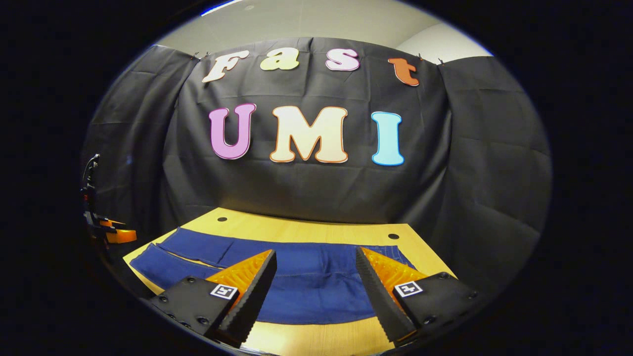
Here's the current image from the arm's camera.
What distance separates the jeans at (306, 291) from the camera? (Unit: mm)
307mm
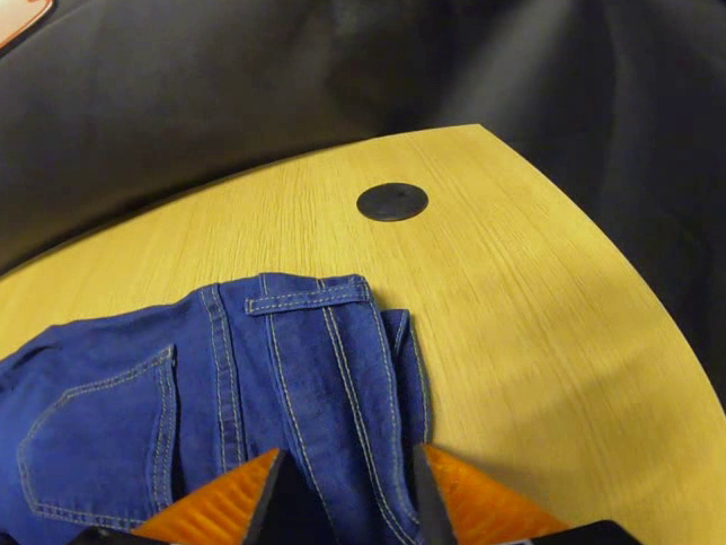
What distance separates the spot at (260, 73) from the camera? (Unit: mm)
265mm
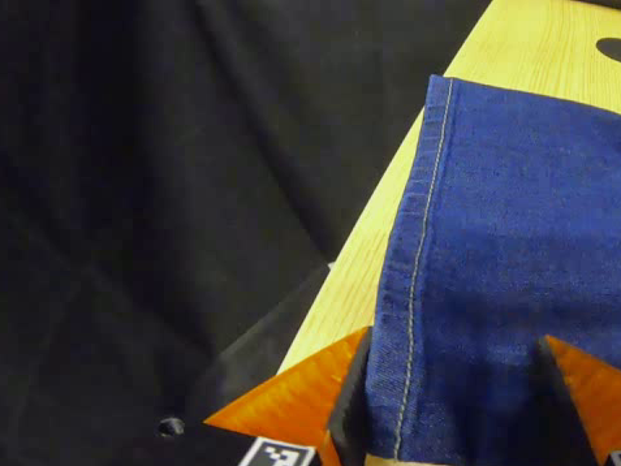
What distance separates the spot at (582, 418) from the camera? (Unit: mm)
70mm
